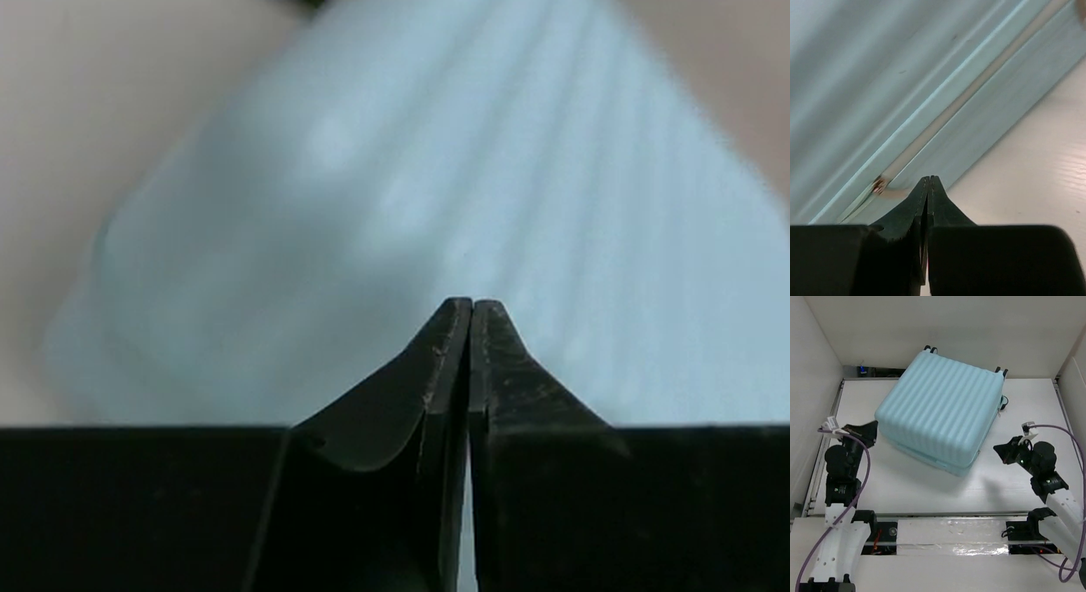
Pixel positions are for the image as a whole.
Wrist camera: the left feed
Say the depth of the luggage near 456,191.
26.0 centimetres
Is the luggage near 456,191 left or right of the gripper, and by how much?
0.9 centimetres to the left
